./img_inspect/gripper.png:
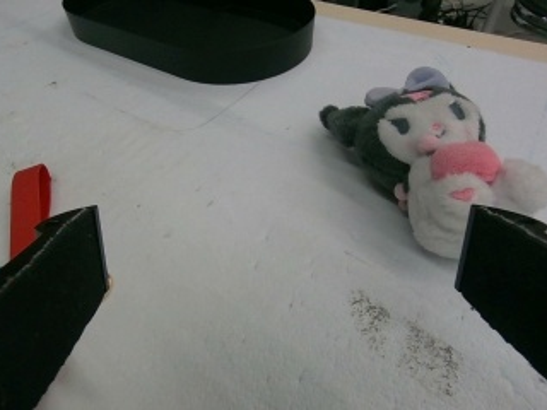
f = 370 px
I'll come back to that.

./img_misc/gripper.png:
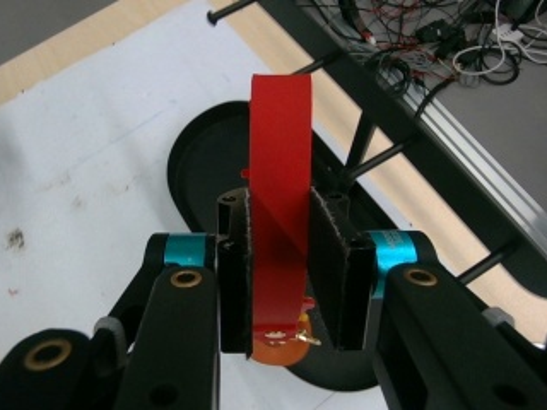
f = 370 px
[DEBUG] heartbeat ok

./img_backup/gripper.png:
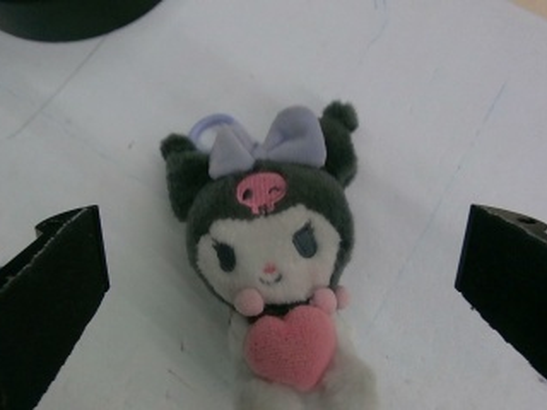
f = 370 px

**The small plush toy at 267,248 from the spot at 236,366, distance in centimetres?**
4.3

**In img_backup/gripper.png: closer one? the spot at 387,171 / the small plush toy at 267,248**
small plush toy at 267,248

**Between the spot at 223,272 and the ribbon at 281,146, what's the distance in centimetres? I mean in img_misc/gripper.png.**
3.5

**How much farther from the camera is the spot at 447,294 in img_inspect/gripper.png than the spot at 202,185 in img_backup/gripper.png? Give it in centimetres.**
3.2

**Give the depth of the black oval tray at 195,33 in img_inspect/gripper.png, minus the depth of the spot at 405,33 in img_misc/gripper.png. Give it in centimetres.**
-87.5

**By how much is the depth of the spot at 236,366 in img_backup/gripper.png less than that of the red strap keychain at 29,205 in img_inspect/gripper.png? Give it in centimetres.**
7.7

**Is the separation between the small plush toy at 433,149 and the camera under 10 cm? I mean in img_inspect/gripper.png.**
no

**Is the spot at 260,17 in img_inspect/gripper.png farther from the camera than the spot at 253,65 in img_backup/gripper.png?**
yes

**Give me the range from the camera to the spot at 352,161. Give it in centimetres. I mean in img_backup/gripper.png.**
16.1

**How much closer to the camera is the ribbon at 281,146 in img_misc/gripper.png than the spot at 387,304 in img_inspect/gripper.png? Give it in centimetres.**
8.7

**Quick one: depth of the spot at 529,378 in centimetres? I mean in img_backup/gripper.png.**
17.2

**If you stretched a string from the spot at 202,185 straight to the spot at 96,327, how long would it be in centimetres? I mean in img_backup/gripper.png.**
8.4

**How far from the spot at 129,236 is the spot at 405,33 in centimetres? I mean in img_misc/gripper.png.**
122.2

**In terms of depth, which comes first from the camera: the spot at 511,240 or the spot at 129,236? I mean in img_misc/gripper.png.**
spot at 511,240

